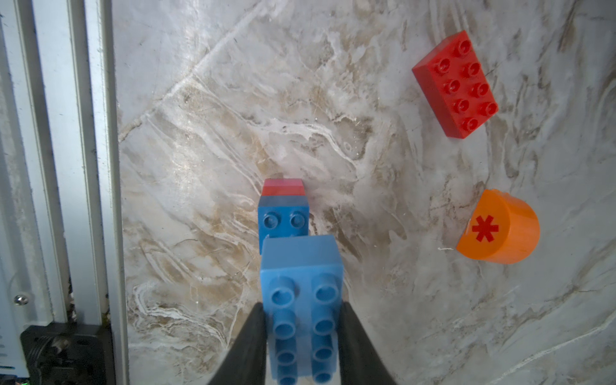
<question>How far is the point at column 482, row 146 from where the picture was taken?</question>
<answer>The point at column 482, row 146 sits about 0.195 m away.</answer>
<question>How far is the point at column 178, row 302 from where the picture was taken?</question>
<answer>The point at column 178, row 302 sits about 0.215 m away.</answer>
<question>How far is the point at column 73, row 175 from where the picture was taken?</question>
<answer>The point at column 73, row 175 sits about 0.170 m away.</answer>
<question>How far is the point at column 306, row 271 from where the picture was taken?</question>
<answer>The point at column 306, row 271 sits about 0.082 m away.</answer>
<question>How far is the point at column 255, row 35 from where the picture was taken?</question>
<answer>The point at column 255, row 35 sits about 0.152 m away.</answer>
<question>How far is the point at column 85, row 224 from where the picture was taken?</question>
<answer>The point at column 85, row 224 sits about 0.182 m away.</answer>
